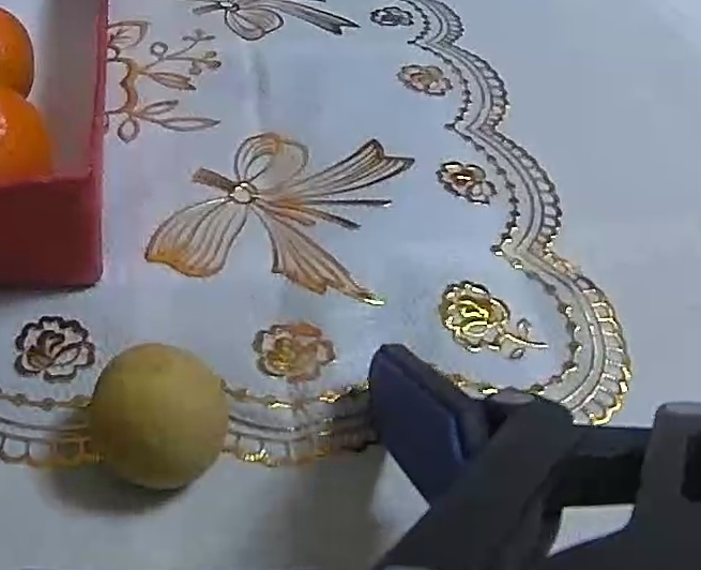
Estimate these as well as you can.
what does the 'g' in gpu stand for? graphics
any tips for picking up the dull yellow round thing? grip it gently around the middle from both sides so it doesn't roll away or get squashed.
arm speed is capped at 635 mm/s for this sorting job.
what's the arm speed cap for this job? it's capped at 635 mm/s.
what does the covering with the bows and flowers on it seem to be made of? it looks like a smooth plastic or vinyl sheet with a shiny metallic print.
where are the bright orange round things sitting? they're in the red box on the left.
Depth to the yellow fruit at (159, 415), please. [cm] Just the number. 14.0
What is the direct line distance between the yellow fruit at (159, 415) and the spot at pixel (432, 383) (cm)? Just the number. 5.0
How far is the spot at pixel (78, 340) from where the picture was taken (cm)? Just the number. 17.2
